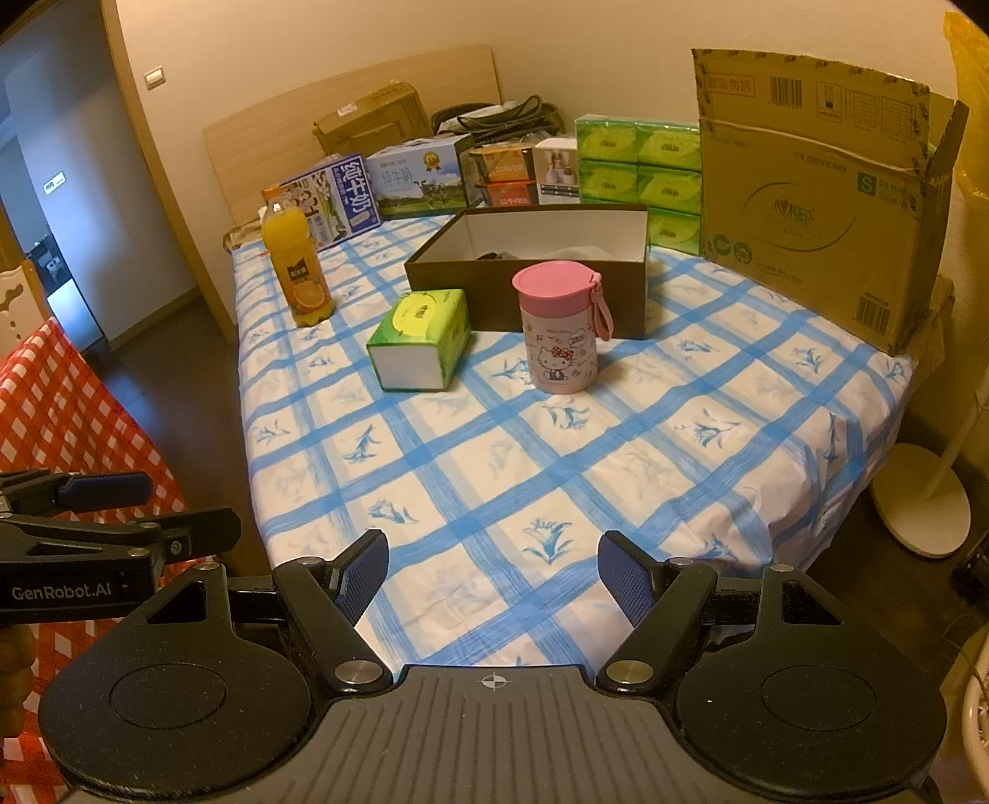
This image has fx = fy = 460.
Please work out how wide the pink-lidded cup is. Report lengths in cm. A rough figure will do. -> 10
Estimate the physical length of the pink-lidded cup from the picture. Report lengths in cm. A rough figure will do. -> 16
Checking: how far is the green tissue pack near (417, 344) from my camera right now in cm? A rough figure will do. -> 55
Looking at this photo, is the brown shoebox near (389, 115) or the large cardboard box near (829, 163) farther from where the picture was taken? -> brown shoebox
